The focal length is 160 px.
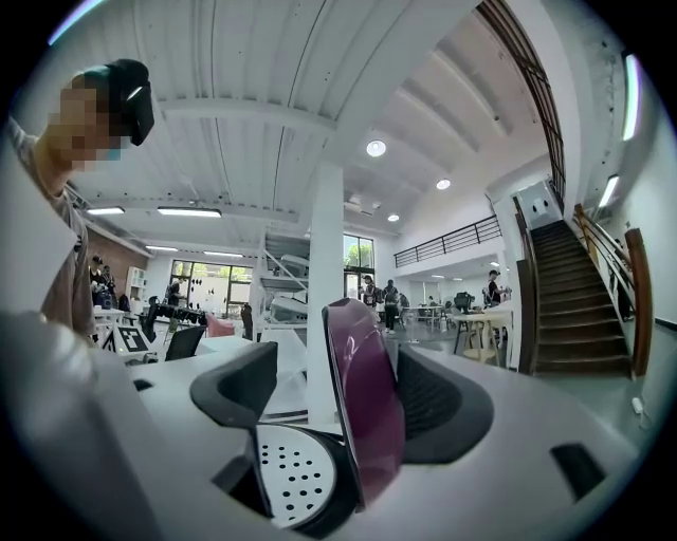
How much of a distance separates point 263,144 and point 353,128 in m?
1.056

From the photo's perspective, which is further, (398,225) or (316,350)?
(398,225)

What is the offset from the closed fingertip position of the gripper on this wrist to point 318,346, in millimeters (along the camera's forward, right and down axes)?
(1074, -147, 563)

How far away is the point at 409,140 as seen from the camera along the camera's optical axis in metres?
4.220

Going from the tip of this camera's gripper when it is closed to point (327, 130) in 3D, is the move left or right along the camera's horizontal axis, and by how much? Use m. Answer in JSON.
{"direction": "left", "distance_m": 0.095}

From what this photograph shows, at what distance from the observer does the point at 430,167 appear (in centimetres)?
528.4

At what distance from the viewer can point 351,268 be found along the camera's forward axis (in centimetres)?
784.8

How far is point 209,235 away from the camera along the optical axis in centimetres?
370.1

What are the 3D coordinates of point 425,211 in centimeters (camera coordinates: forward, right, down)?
(675.9, 411.3, -265.5)

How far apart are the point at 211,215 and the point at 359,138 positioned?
2477 millimetres

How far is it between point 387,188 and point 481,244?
14.337 ft

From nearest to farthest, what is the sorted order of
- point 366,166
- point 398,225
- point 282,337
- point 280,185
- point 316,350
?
point 316,350 → point 280,185 → point 282,337 → point 366,166 → point 398,225

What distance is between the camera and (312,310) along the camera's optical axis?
1278mm

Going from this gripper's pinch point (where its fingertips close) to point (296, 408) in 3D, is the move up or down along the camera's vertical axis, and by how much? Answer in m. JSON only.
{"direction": "down", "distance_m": 1.339}

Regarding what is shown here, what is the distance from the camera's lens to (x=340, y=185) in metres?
1.522

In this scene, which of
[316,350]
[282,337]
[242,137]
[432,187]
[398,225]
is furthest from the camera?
[398,225]

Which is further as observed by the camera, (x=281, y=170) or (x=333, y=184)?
(x=281, y=170)

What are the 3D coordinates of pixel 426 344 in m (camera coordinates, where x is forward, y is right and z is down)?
(2.957, 1.881, 1.641)

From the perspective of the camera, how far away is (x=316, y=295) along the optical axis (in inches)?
50.34

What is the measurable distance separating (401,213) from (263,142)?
7.635 metres

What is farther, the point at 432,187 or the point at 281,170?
the point at 432,187

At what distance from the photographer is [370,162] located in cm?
511.1

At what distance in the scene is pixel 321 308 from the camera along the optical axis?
1.247 meters

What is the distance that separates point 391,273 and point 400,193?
3.832 m

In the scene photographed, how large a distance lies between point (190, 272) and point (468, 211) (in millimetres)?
10519

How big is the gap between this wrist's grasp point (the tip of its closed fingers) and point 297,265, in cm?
147.8

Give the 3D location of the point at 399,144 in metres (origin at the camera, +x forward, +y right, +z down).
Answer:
(4.412, 2.058, -4.196)
